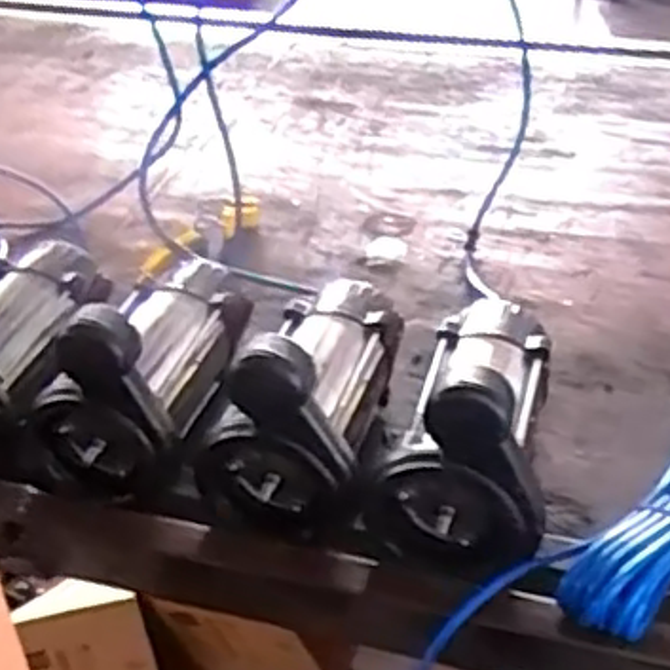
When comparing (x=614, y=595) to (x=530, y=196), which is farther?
(x=530, y=196)

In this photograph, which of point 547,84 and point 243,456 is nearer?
point 243,456

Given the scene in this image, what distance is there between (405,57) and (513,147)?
32.5 cm

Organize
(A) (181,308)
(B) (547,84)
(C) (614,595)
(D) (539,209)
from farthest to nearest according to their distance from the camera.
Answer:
1. (B) (547,84)
2. (D) (539,209)
3. (A) (181,308)
4. (C) (614,595)

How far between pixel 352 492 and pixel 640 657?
22.6 centimetres

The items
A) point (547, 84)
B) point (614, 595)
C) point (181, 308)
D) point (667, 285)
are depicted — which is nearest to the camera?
point (614, 595)

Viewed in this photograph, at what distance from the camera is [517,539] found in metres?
0.696

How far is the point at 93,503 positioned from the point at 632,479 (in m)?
0.411

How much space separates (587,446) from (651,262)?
30.1 cm

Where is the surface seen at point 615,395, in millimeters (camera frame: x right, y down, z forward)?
(233, 51, 885)

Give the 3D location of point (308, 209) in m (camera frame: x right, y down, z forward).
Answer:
(-0.030, -0.138, 1.189)

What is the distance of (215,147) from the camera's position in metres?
1.304

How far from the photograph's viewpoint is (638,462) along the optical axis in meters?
0.824

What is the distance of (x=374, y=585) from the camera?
2.396 feet

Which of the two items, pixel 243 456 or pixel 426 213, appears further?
pixel 426 213

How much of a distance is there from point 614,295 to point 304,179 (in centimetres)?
39.6

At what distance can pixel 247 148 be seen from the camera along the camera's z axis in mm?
1276

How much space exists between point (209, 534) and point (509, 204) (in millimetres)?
572

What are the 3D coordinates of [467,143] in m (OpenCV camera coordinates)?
(0.162, -0.232, 1.314)

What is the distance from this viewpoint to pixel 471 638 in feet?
2.325

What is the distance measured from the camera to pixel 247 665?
49.47 inches

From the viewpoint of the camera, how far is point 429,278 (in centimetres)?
107.0

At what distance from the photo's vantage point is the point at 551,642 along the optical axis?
0.683m
